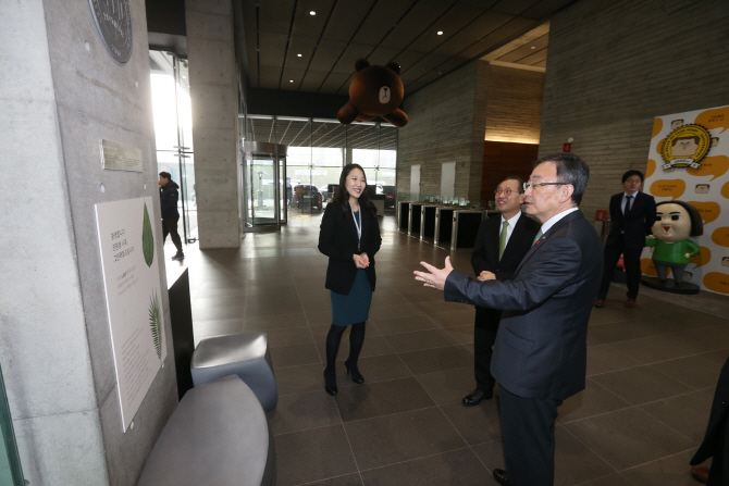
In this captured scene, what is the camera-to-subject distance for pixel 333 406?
2609 millimetres

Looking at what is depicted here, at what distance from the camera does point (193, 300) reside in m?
4.77

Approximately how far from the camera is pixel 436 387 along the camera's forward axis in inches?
113

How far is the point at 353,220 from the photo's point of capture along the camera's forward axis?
2.65 meters

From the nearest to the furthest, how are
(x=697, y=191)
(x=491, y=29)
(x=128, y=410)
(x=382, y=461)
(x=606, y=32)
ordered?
(x=128, y=410), (x=382, y=461), (x=697, y=191), (x=606, y=32), (x=491, y=29)

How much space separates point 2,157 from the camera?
2.86 ft

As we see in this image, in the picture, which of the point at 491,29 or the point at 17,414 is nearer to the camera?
the point at 17,414

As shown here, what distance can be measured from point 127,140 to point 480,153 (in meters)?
11.7

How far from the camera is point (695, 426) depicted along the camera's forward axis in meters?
2.45

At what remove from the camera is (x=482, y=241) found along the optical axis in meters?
2.70

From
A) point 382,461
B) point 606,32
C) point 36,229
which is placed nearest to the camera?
point 36,229

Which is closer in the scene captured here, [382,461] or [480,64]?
[382,461]

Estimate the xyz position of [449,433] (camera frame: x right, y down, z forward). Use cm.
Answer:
(57, 126, 234)

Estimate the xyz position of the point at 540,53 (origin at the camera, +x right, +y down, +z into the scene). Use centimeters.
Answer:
(539, -581, 1082)

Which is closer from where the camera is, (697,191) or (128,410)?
(128,410)

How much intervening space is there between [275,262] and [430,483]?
18.7 ft

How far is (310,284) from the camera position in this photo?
567cm

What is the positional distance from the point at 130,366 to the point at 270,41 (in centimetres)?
1113

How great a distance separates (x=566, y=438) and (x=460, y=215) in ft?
23.7

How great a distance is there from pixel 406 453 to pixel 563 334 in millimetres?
1264

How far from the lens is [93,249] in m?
1.05

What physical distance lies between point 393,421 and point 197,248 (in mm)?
7558

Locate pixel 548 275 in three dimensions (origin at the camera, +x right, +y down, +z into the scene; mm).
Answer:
(730, 129, 1395)
